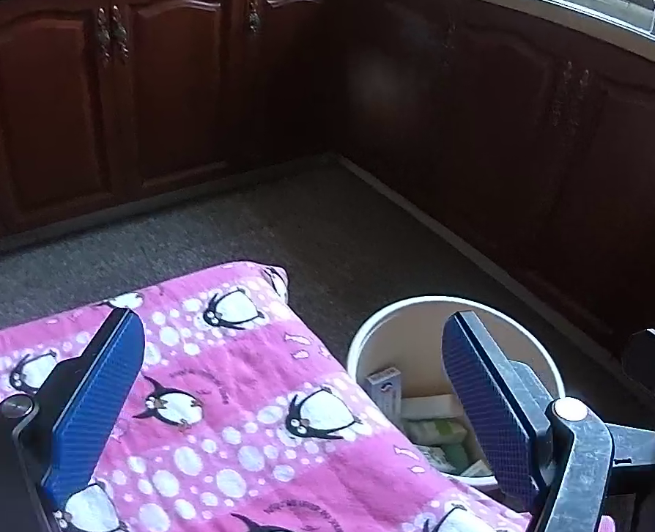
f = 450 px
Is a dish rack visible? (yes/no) No
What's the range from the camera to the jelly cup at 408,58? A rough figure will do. Not found
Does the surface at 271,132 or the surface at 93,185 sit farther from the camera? The surface at 271,132
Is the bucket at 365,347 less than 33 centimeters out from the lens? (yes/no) No
